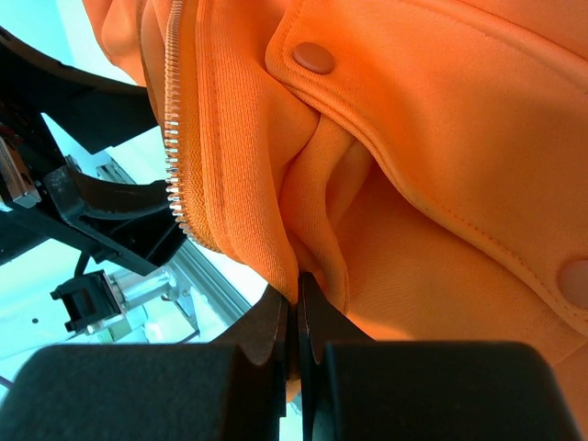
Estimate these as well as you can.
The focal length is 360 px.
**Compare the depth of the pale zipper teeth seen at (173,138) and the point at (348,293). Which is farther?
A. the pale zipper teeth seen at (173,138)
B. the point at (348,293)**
B. the point at (348,293)

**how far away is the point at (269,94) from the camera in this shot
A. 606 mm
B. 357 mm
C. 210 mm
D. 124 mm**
D. 124 mm

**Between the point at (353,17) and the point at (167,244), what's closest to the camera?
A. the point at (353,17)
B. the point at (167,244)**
A. the point at (353,17)

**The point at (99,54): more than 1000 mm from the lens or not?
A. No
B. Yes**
A. No

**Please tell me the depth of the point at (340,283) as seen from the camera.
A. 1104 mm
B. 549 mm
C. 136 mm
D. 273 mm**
C. 136 mm

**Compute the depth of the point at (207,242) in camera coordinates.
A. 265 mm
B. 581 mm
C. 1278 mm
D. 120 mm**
D. 120 mm

